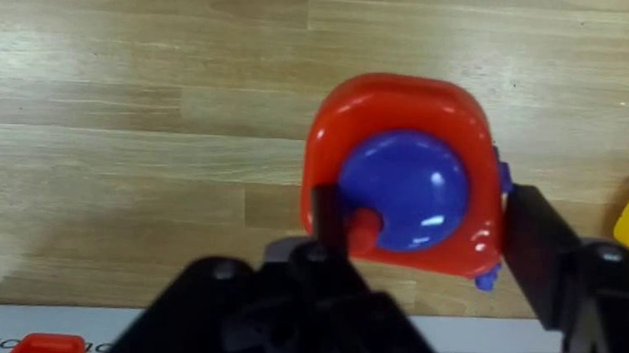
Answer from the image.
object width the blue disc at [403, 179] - 3.3 centimetres.
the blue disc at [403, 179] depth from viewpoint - 15.7 centimetres.
